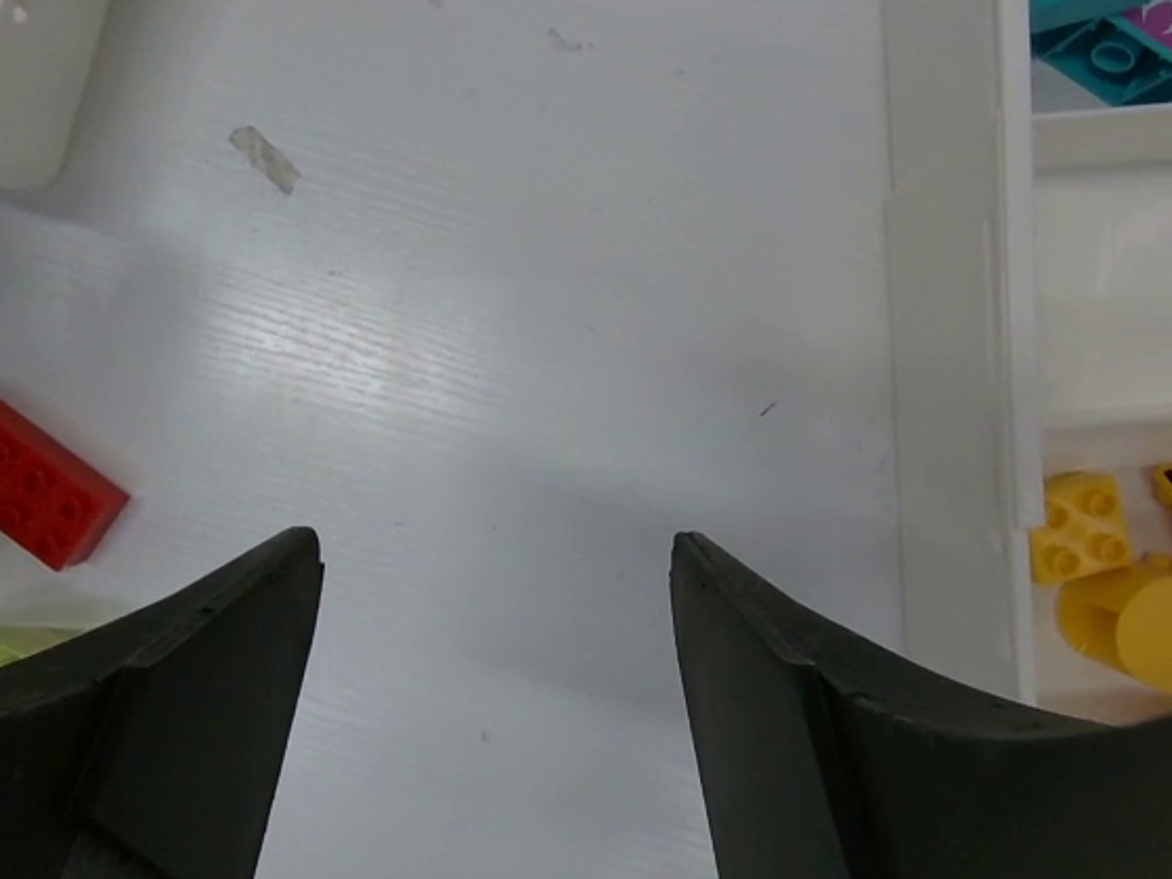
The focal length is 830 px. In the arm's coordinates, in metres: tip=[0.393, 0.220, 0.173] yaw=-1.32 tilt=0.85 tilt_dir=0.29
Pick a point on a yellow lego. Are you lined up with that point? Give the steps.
Yellow lego: at (1080, 542)
Where the gripper would land if it went straight down: (532, 484)
Gap right in the image ≈ 0.187 m
Gap up in the image ≈ -0.018 m
Image right, in the arm's axes = (cos(yaw), sin(yaw)) = (cos(-1.32), sin(-1.32)) = (0.248, -0.969)
Image up, in the arm's axes = (-sin(yaw), cos(yaw)) = (0.969, 0.248)
Move = gap right × image right + gap up × image up = 0.187 × (0.248, -0.969) + (-0.018) × (0.969, 0.248) = (0.029, -0.186) m
New position = tip + move = (0.393, 0.220) + (0.029, -0.186) = (0.422, 0.034) m
Length of the move = √(0.029² + (-0.186)²) = 0.188 m
Lined up (within 0.02 m)? 0.188 ≥ 0.02, so no
